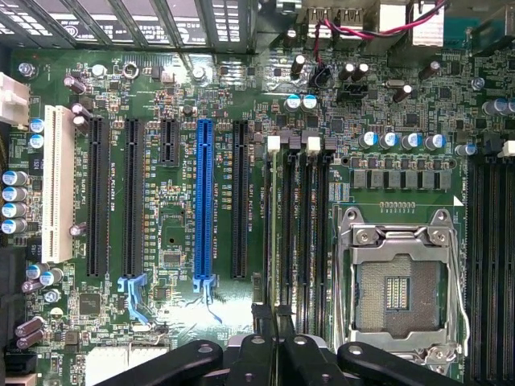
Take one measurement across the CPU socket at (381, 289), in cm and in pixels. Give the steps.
Real size ≈ 7.6 cm
Opposite edges: (334, 289), (460, 291)
Size in the image = sqrt((460 - 334)^2 + (291 - 289)^2) = 126 px
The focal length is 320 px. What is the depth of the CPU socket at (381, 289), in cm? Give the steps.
Depth = focal length * real size / size in the image = 320 * 7.6 / 126 = 19.3 cm
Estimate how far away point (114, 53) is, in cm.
18.7
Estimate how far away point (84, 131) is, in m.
0.18
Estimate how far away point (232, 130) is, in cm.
18.5
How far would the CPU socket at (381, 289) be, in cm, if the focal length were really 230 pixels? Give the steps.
Depth = focal length * real size / size in the image = 230 * 7.6 / 126 = 13.9 cm
